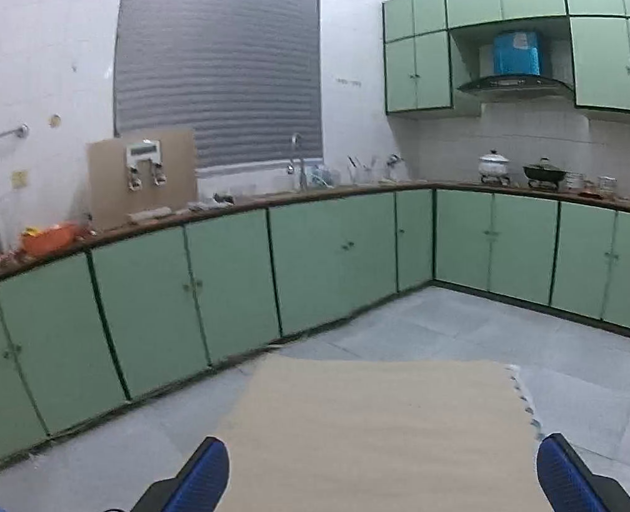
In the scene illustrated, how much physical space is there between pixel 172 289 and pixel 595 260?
2216 millimetres

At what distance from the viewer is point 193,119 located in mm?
2052

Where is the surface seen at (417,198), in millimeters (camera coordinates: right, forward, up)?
(676, 2517, 402)

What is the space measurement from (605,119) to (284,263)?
2.236 metres

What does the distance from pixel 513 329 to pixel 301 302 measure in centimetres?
120.7

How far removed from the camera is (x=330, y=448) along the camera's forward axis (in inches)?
20.59

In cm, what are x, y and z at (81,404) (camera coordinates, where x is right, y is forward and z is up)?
(-104.1, 134.1, -56.5)

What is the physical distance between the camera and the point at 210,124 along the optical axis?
2.119 metres

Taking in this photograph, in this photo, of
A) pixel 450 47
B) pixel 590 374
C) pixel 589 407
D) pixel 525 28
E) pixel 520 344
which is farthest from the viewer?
pixel 450 47

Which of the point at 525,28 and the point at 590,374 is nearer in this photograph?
the point at 590,374

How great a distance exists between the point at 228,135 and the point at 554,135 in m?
2.173

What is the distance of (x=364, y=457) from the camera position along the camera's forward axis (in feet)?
1.619

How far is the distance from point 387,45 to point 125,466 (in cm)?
322.3

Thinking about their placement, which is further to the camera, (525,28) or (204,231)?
(525,28)

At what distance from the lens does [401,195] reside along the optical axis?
2.411 meters

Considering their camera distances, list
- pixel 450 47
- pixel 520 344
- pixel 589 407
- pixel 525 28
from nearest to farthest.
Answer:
pixel 589 407 → pixel 520 344 → pixel 525 28 → pixel 450 47

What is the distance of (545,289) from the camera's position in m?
2.056

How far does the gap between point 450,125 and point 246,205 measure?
2014 millimetres

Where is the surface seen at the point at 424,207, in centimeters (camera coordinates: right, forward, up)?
(74.9, 258.6, 35.4)

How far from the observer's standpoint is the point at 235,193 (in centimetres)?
184.6

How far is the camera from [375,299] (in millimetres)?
2392

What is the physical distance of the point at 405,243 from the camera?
2.496m

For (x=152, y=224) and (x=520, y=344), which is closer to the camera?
(x=152, y=224)
